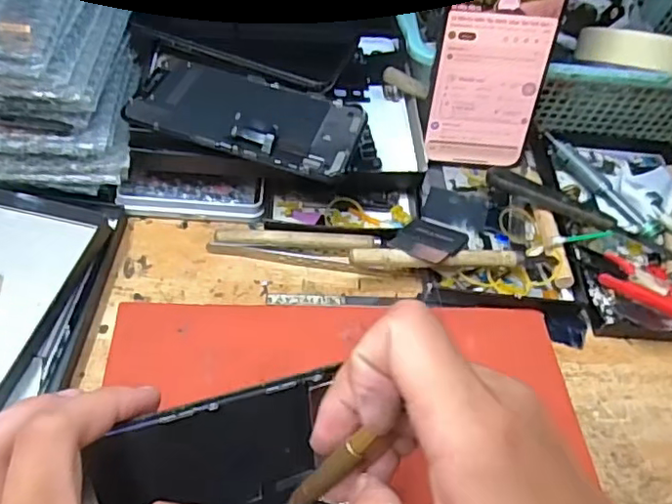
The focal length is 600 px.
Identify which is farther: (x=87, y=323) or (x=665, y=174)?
(x=665, y=174)

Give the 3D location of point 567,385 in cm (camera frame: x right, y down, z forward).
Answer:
(13.1, 7.6, 34.9)

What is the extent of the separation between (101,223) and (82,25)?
0.118 metres

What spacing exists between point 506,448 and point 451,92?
0.296 metres

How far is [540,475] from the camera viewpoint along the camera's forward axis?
0.592ft

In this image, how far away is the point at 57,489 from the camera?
0.191m

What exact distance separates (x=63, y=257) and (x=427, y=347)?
229 millimetres

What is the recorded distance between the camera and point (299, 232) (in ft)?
1.273

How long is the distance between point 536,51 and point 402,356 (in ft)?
0.953

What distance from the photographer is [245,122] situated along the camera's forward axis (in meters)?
0.353

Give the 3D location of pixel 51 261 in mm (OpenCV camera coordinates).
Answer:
(-160, 5, 325)

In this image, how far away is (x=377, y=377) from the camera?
7.82 inches

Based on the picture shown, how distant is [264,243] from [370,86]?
0.167 metres

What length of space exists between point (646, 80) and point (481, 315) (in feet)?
0.692

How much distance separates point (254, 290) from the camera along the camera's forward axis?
367 mm

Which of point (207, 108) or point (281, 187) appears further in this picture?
point (281, 187)

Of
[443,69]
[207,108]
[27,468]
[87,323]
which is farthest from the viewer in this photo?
[443,69]

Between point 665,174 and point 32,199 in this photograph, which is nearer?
point 32,199

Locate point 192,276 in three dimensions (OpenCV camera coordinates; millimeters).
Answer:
(-90, 16, 369)

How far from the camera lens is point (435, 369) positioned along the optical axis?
0.614 ft

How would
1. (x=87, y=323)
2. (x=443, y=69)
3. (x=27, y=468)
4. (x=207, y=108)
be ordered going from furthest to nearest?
1. (x=443, y=69)
2. (x=207, y=108)
3. (x=87, y=323)
4. (x=27, y=468)

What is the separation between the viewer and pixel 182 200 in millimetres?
387

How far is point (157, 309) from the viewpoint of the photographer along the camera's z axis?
34.6 centimetres
